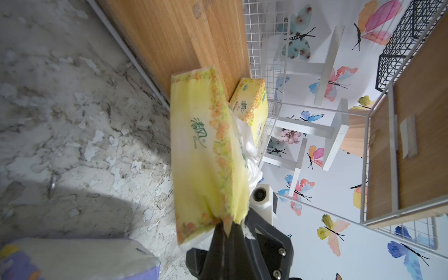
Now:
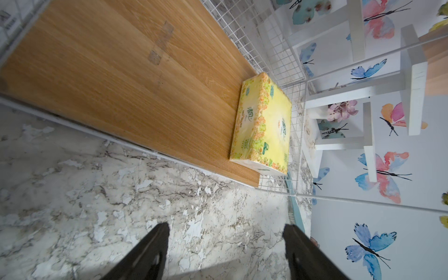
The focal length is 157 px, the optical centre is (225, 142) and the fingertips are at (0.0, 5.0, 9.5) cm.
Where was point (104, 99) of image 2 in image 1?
[149, 20]
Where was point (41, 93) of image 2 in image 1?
out of view
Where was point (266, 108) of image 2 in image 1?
[257, 108]
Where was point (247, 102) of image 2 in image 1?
[242, 96]
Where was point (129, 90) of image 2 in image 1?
[169, 25]
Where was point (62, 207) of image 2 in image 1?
[66, 106]
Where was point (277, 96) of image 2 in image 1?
[264, 103]
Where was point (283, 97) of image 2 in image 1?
[266, 107]
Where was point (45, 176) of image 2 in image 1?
[61, 62]
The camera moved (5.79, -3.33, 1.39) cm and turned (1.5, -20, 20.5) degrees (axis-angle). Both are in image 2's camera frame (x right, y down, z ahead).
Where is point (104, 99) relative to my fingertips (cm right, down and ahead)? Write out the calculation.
Same point in image 1: (149, 20)
Lens distortion: small
With the camera's turn undone = (149, 20) rotated by (-1.5, 20, -20.5) degrees = (178, 62)
Parallax in x = 178 - 104 = 74 px
Pixels from centre = 178 - 225 = -47 px
Depth = (focal length · move right - pixels from centre · move ahead) / parallax = (157 · 5.79 - (-47) · 1.39) / 74 = (909.03 - (-65.33)) / 74 = 974.36 / 74 = 13.2 cm
Right of the camera ≈ -10.2 cm
Down from the camera ≈ -3.4 cm
Offset = (right, down, depth) - fingertips = (-10.2, -3.4, 13.2) - (0.0, 5.0, 9.5) = (-10.2, -8.4, 3.7) cm
Between the fingers? no
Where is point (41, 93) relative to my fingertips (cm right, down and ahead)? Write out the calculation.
Same point in image 1: out of view, so can't triangulate
Depth by eye ≈ 10.2 cm
Right of the camera ≈ -12.0 cm
Down from the camera ≈ -3.0 cm
Offset = (right, down, depth) - fingertips = (-12.0, -3.0, 10.2) - (0.0, 5.0, 9.5) = (-12.0, -8.0, 0.7) cm
Between the fingers? no
